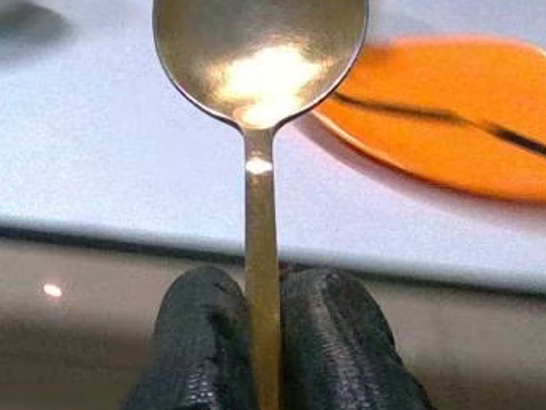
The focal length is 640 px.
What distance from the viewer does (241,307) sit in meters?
0.083

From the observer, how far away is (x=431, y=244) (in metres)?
0.336

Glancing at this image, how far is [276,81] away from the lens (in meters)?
0.120

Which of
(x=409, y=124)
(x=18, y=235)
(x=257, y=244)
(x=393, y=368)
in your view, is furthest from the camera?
(x=409, y=124)

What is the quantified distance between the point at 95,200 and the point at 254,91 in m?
0.234

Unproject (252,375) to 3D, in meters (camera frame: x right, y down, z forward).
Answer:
(-0.002, 0.019, 0.071)

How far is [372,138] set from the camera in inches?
15.45

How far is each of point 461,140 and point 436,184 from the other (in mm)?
49

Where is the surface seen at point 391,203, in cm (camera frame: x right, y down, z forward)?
(6.4, 0.0, 35.9)

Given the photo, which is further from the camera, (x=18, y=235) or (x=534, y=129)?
(x=534, y=129)

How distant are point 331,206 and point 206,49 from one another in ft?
0.771

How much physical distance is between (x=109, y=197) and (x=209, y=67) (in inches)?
9.10

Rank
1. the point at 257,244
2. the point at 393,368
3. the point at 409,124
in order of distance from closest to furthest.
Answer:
the point at 393,368 < the point at 257,244 < the point at 409,124

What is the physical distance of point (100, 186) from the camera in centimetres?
34.5

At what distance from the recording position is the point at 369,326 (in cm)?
7.6

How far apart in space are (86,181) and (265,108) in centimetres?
25.1

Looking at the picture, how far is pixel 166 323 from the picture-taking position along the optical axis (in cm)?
7.7

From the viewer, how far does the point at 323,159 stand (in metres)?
0.385

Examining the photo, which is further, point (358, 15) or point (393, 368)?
point (358, 15)

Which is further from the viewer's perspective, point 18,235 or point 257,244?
point 18,235

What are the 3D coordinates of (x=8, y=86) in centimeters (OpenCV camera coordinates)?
(-17.8, -8.0, 42.3)

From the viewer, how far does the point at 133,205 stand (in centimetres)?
33.5
